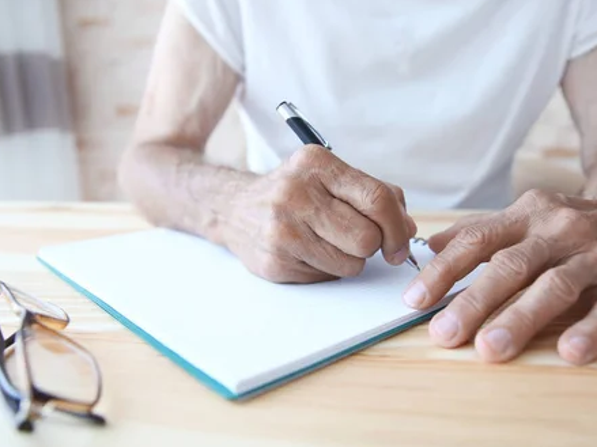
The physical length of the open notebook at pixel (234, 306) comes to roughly 0.264 m.
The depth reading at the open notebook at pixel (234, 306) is 0.472 m.
